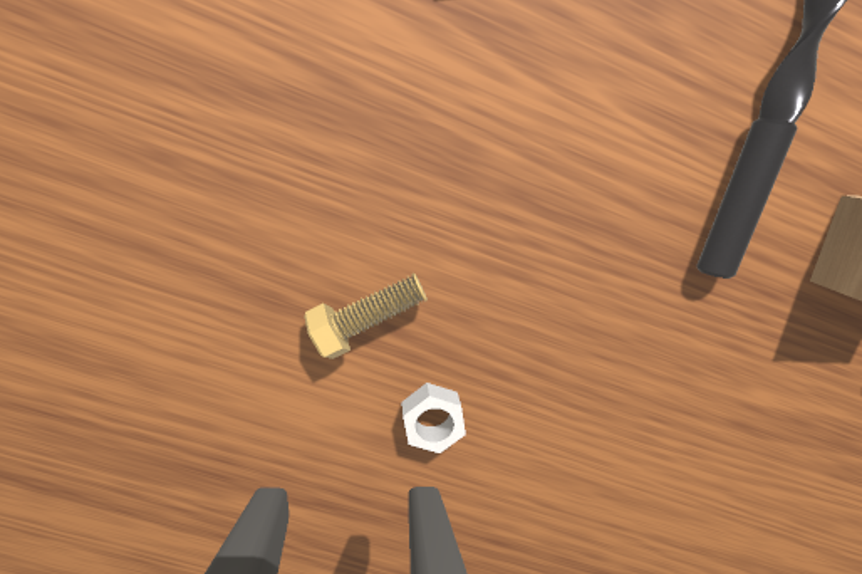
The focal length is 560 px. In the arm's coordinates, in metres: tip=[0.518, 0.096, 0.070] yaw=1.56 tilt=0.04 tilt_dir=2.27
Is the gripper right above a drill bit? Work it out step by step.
Drill bit: pixel (784, 101)
Where the gripper would land: (354, 407)
Offset right in the picture ≈ 0.098 m
Offset up in the picture ≈ 0.078 m
Picture right, in the arm's axes = (cos(yaw), sin(yaw)) = (cos(1.56), sin(1.56)) = (0.011, 1.000)
Picture up, in the arm's axes = (-sin(yaw), cos(yaw)) = (-1.000, 0.011)
Move = offset right × picture right + offset up × picture up = 0.098 × (0.011, 1.000) + 0.078 × (-1.000, 0.011) = (-0.077, 0.099) m
New position = tip + move = (0.518, 0.096) + (-0.077, 0.099) = (0.441, 0.195) m
Distance to move = √((-0.077)² + 0.099²) = 0.125 m
Lined up (within 0.02 m)? 0.125 ≥ 0.02, so no
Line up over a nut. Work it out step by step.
Nut: pixel (438, 432)
Where the gripper would land: (354, 407)
Offset right in the picture ≈ 0.024 m
Offset up in the picture ≈ -0.007 m
Picture right, in the arm's axes = (cos(yaw), sin(yaw)) = (cos(1.56), sin(1.56)) = (0.011, 1.000)
Picture up, in the arm's axes = (-sin(yaw), cos(yaw)) = (-1.000, 0.011)
Move = offset right × picture right + offset up × picture up = 0.024 × (0.011, 1.000) + (-0.007) × (-1.000, 0.011) = (0.007, 0.024) m
New position = tip + move = (0.518, 0.096) + (0.007, 0.024) = (0.525, 0.120) m
Distance to move = √(0.007² + 0.024²) = 0.025 m
Lined up before the move (within 0.02 m)? 0.025 ≥ 0.02, so no
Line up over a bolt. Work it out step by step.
Bolt: pixel (359, 316)
Where the gripper would land: (354, 407)
Offset right in the picture ≈ 0.003 m
Offset up in the picture ≈ 0.031 m
Picture right, in the arm's axes = (cos(yaw), sin(yaw)) = (cos(1.56), sin(1.56)) = (0.011, 1.000)
Picture up, in the arm's axes = (-sin(yaw), cos(yaw)) = (-1.000, 0.011)
Move = offset right × picture right + offset up × picture up = 0.003 × (0.011, 1.000) + 0.031 × (-1.000, 0.011) = (-0.031, 0.003) m
New position = tip + move = (0.518, 0.096) + (-0.031, 0.003) = (0.487, 0.099) m
Distance to move = √((-0.031)² + 0.003²) = 0.031 m
Lined up before the move (within 0.02 m)? 0.031 ≥ 0.02, so no
